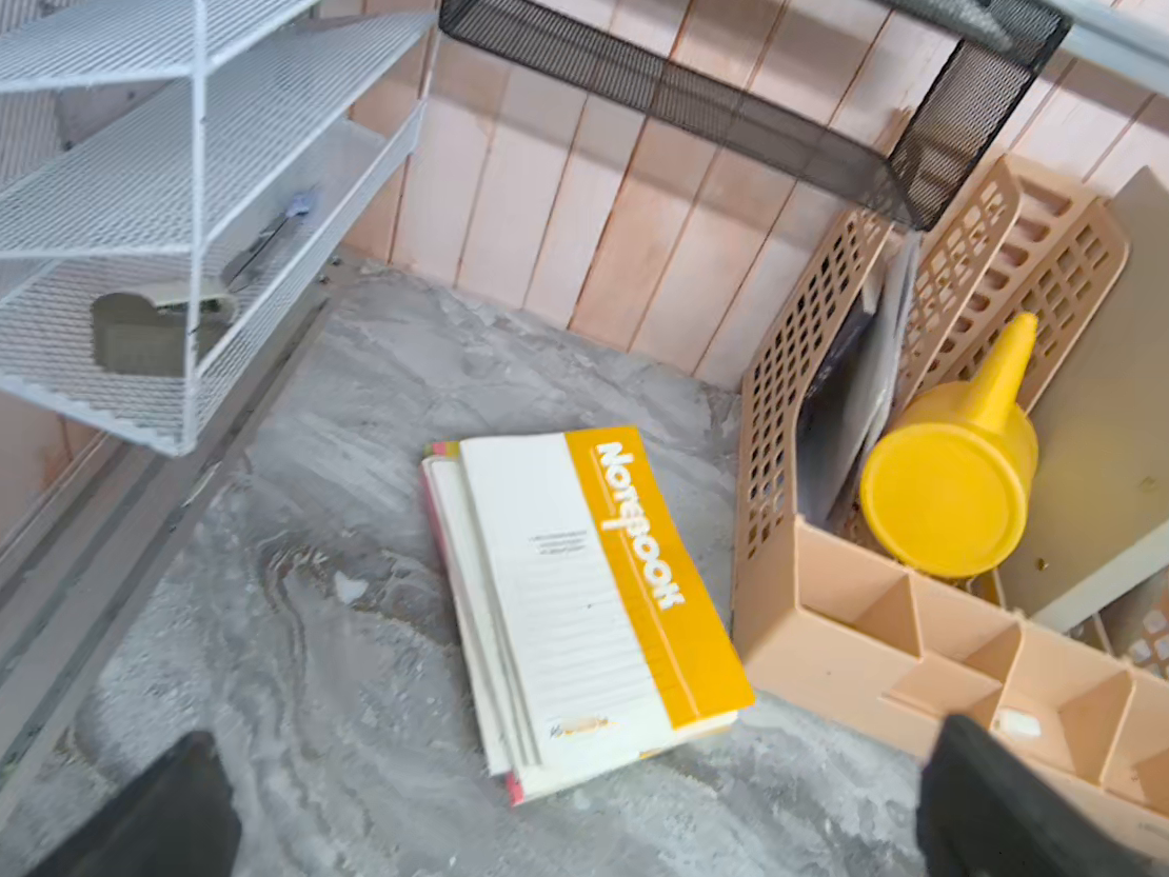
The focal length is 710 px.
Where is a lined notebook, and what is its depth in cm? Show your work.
Location: (606, 670)
Endpoints: (511, 437), (631, 760)
Size in pixels = √((631 - 511)² + (760 - 437)²) = 345 px
True size ≈ 19.8 cm
Distance from the camera = focal length · true size / size in pixels = 710 · 19.8 / 345 = 40.7 cm
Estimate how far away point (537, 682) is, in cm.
38.5
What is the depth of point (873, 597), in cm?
47.9
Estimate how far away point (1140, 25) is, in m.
0.448
